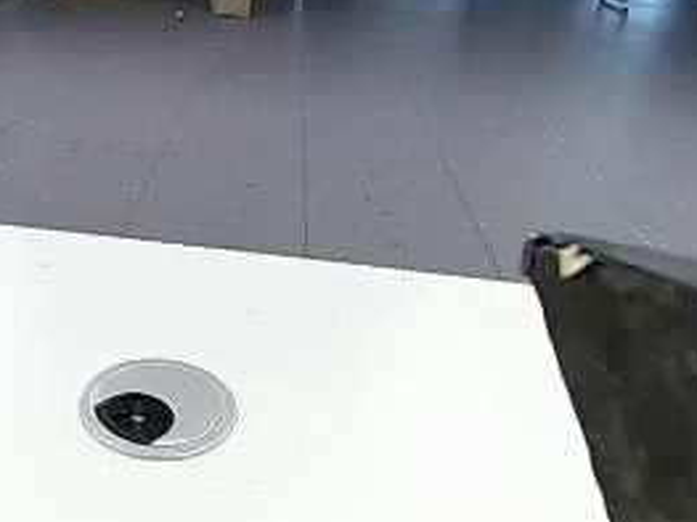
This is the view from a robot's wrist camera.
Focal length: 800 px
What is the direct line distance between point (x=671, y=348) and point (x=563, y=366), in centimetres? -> around 2.0 cm
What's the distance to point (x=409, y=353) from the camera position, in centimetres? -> around 36.4 cm
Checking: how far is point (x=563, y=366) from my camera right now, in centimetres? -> around 9.6 cm
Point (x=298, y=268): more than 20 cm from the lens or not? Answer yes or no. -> yes
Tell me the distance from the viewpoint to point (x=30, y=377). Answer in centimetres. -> around 30.6 cm
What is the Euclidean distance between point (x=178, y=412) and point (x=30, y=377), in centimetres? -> around 6.2 cm
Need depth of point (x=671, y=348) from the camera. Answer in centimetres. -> around 7.7 cm
